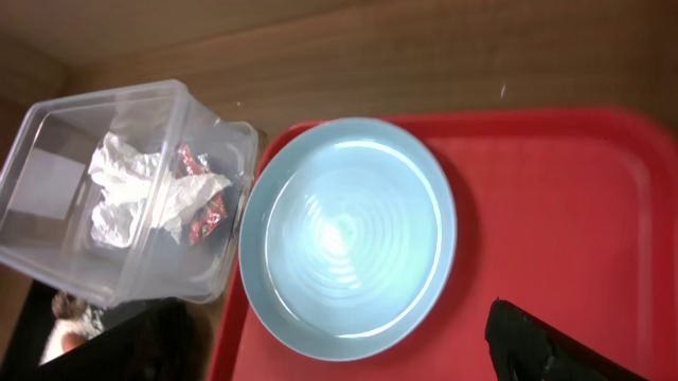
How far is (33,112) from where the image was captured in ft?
1.384

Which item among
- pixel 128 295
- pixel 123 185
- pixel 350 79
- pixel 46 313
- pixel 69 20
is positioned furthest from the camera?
pixel 69 20

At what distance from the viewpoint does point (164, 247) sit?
0.888 feet

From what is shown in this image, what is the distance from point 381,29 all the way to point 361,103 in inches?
3.08

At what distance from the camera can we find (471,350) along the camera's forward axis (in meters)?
0.215

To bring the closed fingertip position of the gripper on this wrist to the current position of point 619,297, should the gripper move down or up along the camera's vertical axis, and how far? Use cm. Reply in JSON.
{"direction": "down", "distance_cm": 2.5}

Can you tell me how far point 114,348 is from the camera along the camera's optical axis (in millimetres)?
65

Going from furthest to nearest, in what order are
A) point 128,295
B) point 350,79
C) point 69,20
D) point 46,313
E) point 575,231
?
point 69,20, point 46,313, point 350,79, point 128,295, point 575,231

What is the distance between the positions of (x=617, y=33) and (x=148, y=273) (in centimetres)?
37.1

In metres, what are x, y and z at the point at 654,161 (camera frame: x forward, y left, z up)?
(0.192, -0.180, 0.016)

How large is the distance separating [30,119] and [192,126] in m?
0.295

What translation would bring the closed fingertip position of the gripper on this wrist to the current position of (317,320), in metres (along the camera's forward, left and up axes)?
(0.173, 0.014, -0.067)

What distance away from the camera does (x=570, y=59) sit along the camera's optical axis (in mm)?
236

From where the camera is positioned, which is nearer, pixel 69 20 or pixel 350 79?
pixel 350 79

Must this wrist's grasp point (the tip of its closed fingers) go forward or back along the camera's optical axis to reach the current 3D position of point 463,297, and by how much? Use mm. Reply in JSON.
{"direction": "forward", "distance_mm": 131}

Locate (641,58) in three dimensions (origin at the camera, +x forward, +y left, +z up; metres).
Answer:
(0.216, -0.194, 0.083)

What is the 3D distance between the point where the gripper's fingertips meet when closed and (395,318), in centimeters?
15.7

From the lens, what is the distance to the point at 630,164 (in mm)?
201

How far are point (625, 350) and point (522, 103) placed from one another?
0.161m

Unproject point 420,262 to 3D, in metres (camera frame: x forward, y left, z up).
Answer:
(0.242, -0.060, -0.052)

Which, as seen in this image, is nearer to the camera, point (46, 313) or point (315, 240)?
point (315, 240)

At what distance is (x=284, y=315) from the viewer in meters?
0.276

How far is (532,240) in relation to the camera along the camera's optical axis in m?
0.215

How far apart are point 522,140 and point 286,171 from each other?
0.187 metres

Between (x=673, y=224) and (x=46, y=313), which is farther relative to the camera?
(x=46, y=313)

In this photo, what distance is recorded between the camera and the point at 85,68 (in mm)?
636

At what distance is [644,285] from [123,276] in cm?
32.5
